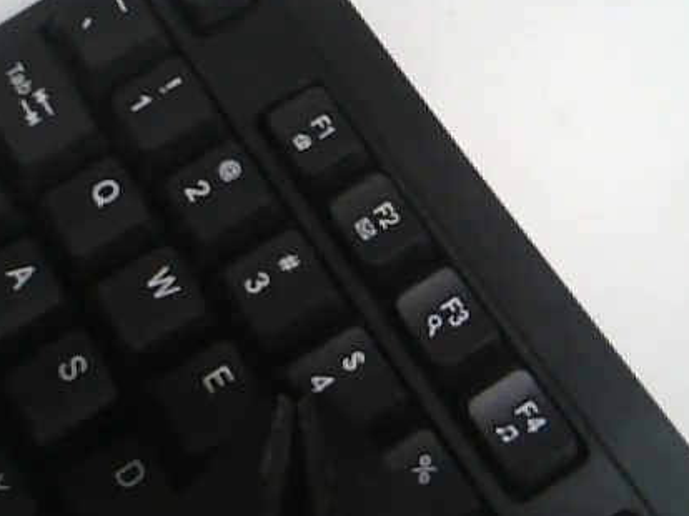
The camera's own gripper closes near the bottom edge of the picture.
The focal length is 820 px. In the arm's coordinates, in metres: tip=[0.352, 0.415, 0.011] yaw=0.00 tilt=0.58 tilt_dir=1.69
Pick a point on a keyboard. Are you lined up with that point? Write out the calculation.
Keyboard: at (172, 200)
Going straight down, the gripper lands at: (295, 496)
Error right in the image: about -0.021 m
Error up in the image: about 0.047 m
Image right, in the arm's axes = (cos(yaw), sin(yaw)) = (cos(0.00), sin(0.00)) = (1.000, 0.000)
Image up, in the arm's axes = (-sin(yaw), cos(yaw)) = (0.000, 1.000)
Move = error right * image right + error up * image up = -0.021 * (1.000, 0.000) + 0.047 * (0.000, 1.000) = (-0.021, 0.047) m
Goal = tip + move = (0.352, 0.415) + (-0.021, 0.047) = (0.331, 0.462) m
Length of the move = sqrt((-0.021)^2 + 0.047^2) = 0.051 m
Lined up (within 0.02 m)? 0.051 >= 0.02, so no
